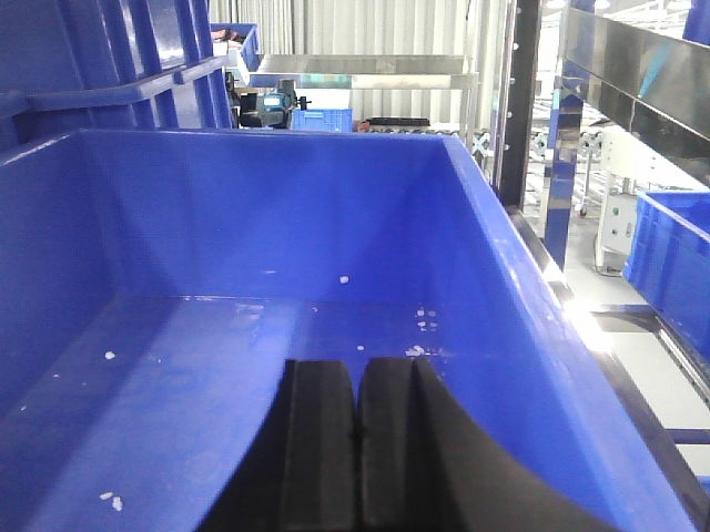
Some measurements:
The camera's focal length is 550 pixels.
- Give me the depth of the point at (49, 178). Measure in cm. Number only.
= 44.3
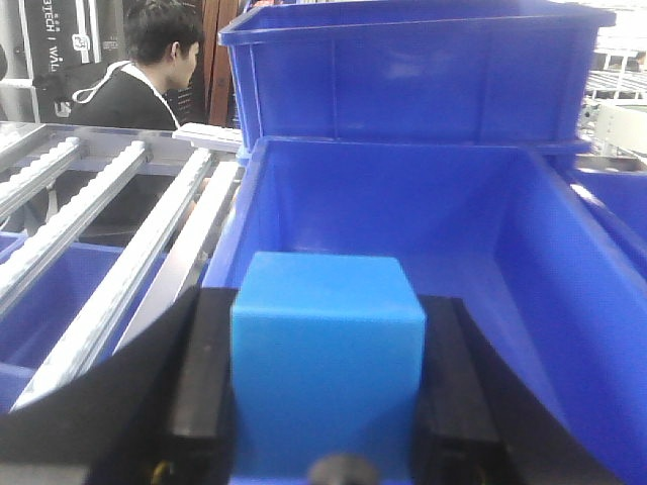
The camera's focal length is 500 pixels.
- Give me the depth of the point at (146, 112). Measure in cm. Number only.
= 140.0
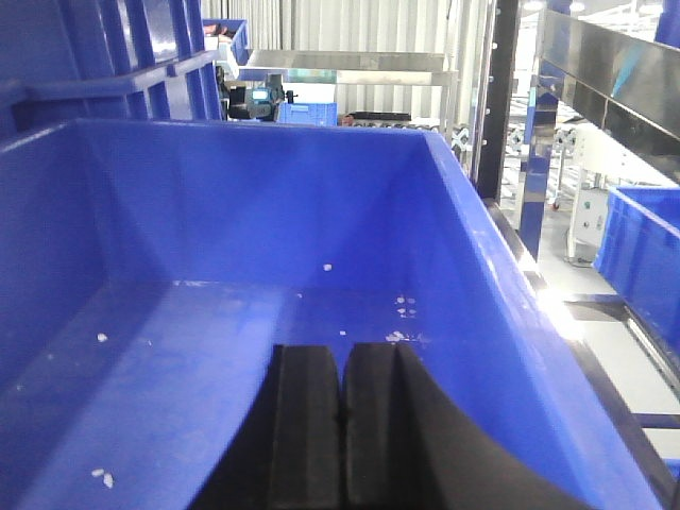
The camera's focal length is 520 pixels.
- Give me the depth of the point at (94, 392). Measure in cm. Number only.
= 39.5
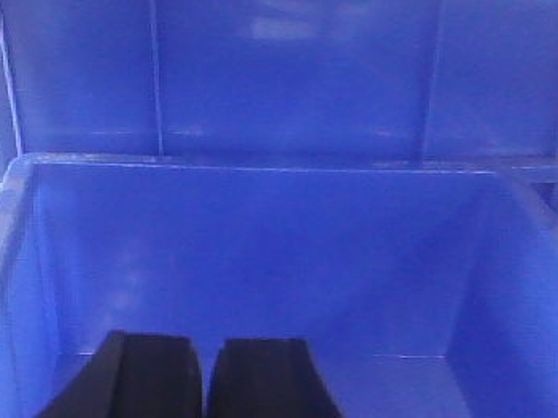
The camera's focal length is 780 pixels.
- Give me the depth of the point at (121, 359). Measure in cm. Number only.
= 10.8
